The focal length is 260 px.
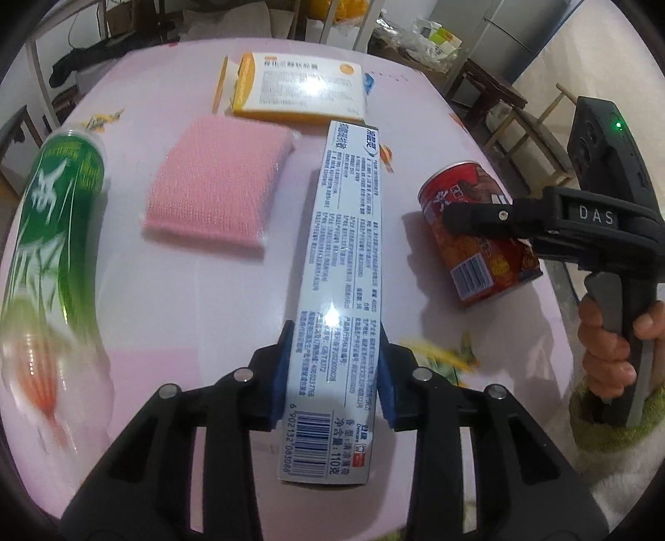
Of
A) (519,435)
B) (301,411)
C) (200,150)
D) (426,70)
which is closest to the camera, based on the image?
(519,435)

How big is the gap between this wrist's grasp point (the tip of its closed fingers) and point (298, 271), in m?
0.04

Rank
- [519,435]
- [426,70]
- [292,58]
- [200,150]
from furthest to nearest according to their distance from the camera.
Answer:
[426,70], [292,58], [200,150], [519,435]

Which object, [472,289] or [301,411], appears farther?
[472,289]

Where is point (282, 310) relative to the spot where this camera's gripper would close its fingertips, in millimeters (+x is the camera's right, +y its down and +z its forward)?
(-29, -10, 10)

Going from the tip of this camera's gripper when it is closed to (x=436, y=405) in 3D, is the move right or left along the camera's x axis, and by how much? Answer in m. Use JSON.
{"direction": "right", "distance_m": 0.030}

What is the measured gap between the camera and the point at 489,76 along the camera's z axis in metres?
0.84

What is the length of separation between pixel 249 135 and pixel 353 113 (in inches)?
3.83

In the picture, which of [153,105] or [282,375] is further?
[153,105]

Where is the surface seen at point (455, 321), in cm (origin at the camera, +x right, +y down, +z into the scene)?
(8.6, 4.0, 16.5)

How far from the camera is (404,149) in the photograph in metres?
0.23

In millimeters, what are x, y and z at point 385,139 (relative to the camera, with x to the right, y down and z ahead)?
(52, -128, 234)

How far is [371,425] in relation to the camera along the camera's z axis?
8.0 centimetres

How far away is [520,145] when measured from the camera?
109.6 cm

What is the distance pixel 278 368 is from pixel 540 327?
0.816 feet

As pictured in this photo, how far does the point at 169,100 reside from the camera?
19.7 cm

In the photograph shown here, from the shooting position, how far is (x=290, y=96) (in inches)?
7.12

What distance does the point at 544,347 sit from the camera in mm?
178

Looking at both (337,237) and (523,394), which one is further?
(523,394)

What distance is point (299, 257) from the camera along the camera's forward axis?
0.16m

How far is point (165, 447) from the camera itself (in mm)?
42

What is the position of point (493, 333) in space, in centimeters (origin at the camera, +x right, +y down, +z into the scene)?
(12.7, 5.4, 16.9)

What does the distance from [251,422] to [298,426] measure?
0.79 inches

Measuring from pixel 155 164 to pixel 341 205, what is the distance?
0.535ft

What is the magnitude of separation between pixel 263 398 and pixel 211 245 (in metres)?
0.11

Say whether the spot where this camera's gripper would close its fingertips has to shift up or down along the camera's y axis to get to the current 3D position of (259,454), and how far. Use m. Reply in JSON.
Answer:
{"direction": "down", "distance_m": 0.064}

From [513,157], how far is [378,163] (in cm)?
173.9
